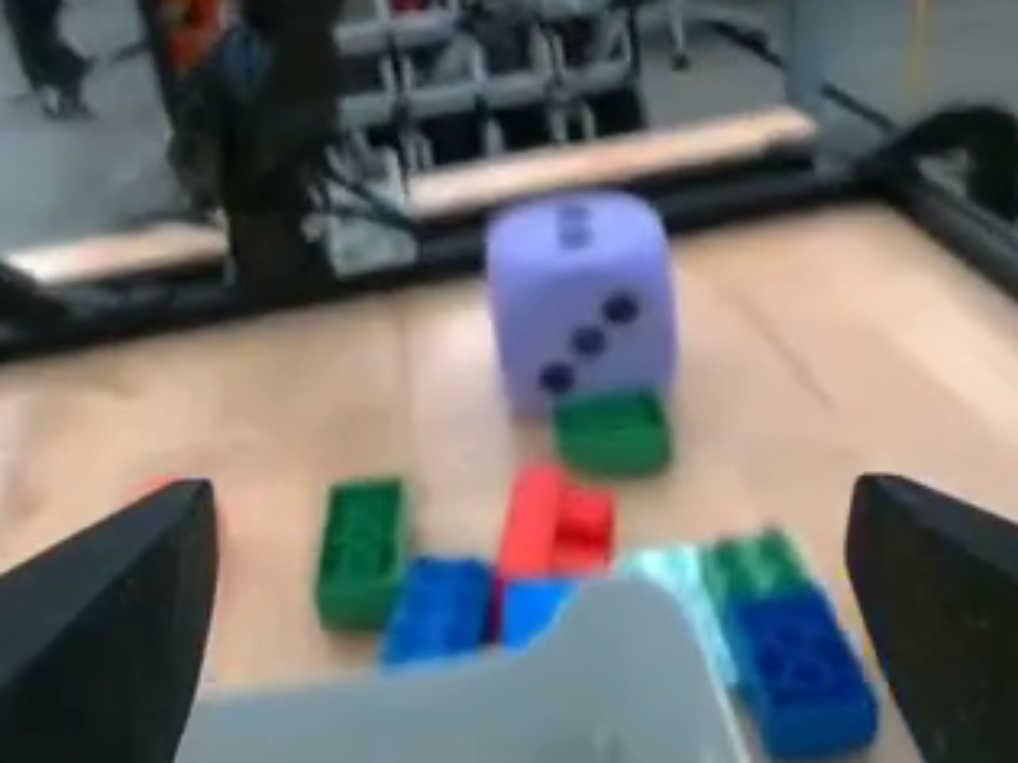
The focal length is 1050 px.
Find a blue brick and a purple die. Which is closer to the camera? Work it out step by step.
Blue brick: at (447, 586), depth: about 36.1 cm
Purple die: at (576, 247), depth: about 45.4 cm
Comparison: 36.1 < 45.4
Closer: blue brick
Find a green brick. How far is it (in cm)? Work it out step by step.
Pixel: (363, 557)
Edges: (321, 554), (405, 554)
Size in the image = 405 - 321 = 84 px
Real size: about 3.2 cm
Distance = focal length * real size / size in the image = 1050 * 3.2 / 84 = 40.0 cm
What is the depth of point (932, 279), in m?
0.538
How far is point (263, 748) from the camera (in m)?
0.297
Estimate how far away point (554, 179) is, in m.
0.717
